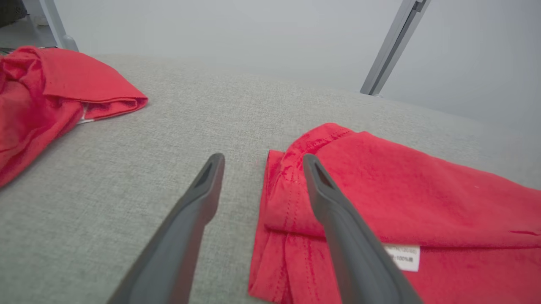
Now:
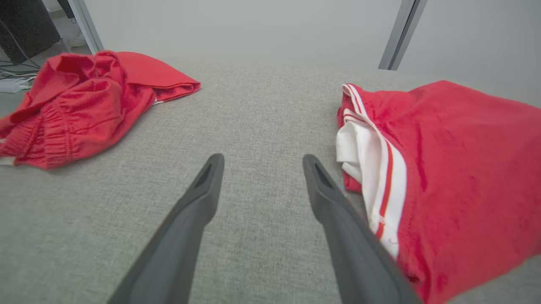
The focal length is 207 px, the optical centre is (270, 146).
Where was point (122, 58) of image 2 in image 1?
[46, 59]
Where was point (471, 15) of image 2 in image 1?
[460, 45]
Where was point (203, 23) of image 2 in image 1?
[180, 17]
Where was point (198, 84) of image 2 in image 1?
[144, 99]
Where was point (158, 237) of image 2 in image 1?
on the gripper
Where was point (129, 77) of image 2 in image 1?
[48, 86]
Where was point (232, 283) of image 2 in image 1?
out of view
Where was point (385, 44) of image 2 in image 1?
[371, 64]
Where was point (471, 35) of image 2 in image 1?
[457, 64]
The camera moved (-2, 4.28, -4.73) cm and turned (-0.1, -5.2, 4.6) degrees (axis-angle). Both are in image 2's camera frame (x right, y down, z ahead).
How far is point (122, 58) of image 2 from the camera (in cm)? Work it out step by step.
In image 1: (46, 59)
Lens distortion: too large to triangulate
Estimated depth: about 25.7 cm
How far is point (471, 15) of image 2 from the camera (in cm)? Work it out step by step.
In image 1: (460, 45)
Lens distortion: too large to triangulate
Estimated depth: about 51.0 cm
